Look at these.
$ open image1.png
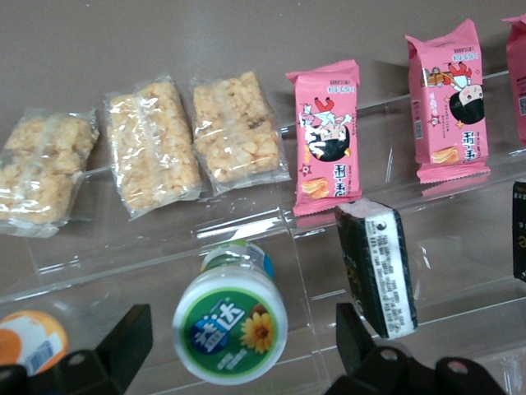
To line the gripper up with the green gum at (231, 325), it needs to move 0.007 m left.
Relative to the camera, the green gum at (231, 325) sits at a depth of 0.148 m.
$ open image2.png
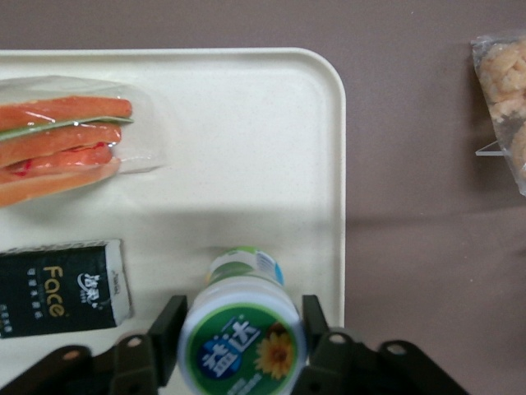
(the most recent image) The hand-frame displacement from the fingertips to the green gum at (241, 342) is 0.001 m left, 0.004 m down and 0.025 m back.
